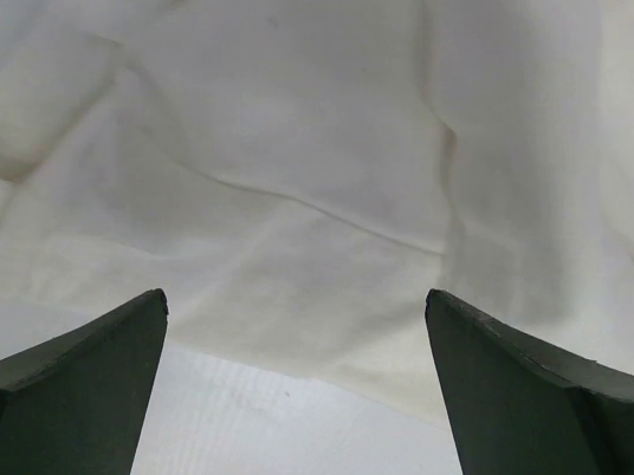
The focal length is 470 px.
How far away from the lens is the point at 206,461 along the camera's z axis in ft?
0.772

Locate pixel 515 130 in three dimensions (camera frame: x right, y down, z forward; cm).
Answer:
(6.6, -3.5, 15.6)

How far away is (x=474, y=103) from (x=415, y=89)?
0.066 feet

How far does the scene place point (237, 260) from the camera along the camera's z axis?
168 millimetres

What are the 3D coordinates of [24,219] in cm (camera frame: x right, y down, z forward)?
(-10.4, -0.6, 15.9)

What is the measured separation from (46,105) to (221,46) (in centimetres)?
6.0

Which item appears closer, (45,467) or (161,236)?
(45,467)

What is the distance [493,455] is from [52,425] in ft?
0.286

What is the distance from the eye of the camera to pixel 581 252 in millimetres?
179

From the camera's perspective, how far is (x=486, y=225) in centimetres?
17.0

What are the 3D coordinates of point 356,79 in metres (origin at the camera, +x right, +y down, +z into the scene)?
(0.012, -0.049, 0.145)

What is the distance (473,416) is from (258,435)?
14.5cm

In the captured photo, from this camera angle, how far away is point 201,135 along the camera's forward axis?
5.81 inches

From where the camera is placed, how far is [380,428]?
223 millimetres

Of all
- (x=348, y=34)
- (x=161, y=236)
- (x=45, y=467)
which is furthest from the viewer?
(x=161, y=236)

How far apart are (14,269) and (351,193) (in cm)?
12.8

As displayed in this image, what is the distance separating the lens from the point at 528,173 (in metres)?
0.163

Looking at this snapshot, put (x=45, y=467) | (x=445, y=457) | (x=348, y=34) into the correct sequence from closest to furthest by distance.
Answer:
(x=45, y=467)
(x=348, y=34)
(x=445, y=457)

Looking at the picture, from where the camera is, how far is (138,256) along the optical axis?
163 millimetres

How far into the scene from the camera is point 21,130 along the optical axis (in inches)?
5.85

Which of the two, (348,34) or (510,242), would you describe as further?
(510,242)

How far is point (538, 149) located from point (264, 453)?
18.8 cm

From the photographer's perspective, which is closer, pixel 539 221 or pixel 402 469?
pixel 539 221
